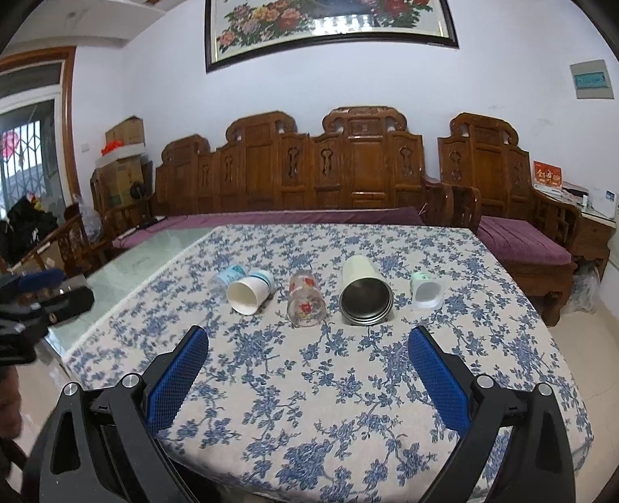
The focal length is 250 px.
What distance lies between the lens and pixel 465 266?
54.2cm

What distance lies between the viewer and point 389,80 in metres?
1.217

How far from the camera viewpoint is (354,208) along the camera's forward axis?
4.850 ft

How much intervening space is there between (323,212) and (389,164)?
1.637 feet

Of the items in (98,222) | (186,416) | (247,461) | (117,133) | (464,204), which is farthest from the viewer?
(117,133)

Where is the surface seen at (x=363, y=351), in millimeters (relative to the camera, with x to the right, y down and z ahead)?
(82, 151, 346)

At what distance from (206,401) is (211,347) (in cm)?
11.3

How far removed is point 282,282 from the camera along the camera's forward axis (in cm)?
55.7

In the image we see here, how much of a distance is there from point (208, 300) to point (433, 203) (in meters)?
1.021

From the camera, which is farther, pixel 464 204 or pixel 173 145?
pixel 173 145

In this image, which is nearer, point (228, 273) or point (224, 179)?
point (228, 273)

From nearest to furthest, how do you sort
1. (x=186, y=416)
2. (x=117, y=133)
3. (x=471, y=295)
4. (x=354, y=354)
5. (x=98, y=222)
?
(x=186, y=416) → (x=354, y=354) → (x=471, y=295) → (x=98, y=222) → (x=117, y=133)

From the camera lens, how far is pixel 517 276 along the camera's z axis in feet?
2.527

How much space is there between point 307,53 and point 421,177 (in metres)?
1.103

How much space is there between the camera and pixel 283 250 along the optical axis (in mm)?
718

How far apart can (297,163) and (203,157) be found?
771mm

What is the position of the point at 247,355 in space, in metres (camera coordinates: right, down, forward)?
(-0.098, 0.164, 0.356)

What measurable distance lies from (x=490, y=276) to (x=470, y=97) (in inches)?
53.28

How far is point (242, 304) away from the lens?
1.479 ft

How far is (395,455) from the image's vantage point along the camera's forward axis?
18.9 cm

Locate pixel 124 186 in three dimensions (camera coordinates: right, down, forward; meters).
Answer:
(-1.550, -0.560, 1.597)

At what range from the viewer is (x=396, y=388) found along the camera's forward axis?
277 millimetres

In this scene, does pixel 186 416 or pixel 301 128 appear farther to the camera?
pixel 301 128
